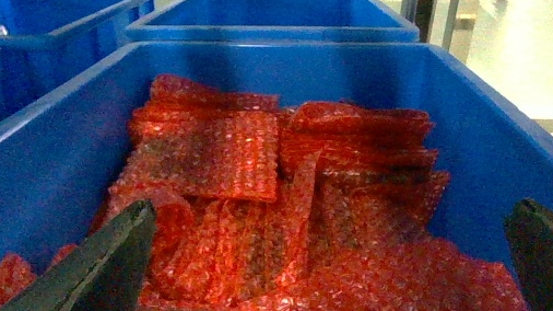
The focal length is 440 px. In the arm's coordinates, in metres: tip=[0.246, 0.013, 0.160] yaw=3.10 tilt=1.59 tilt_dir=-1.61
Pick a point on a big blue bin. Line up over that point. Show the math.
Big blue bin: at (22, 191)
Going straight down, the gripper lands: below the picture
Offset right in the picture ≈ -0.183 m
Offset up in the picture ≈ 0.140 m
Picture right, in the arm's axes = (cos(yaw), sin(yaw)) = (cos(3.10), sin(3.10)) = (-0.999, 0.042)
Picture up, in the arm's axes = (-sin(yaw), cos(yaw)) = (-0.042, -0.999)
Move = offset right * picture right + offset up * picture up = -0.183 * (-0.999, 0.042) + 0.140 * (-0.042, -0.999) = (0.177, -0.148) m
Goal = tip + move = (0.246, 0.013) + (0.177, -0.148) = (0.423, -0.135) m
Length of the move = sqrt(0.177^2 + (-0.148)^2) = 0.231 m
Already lined up (within 0.02 m)? 0.231 >= 0.02, so no
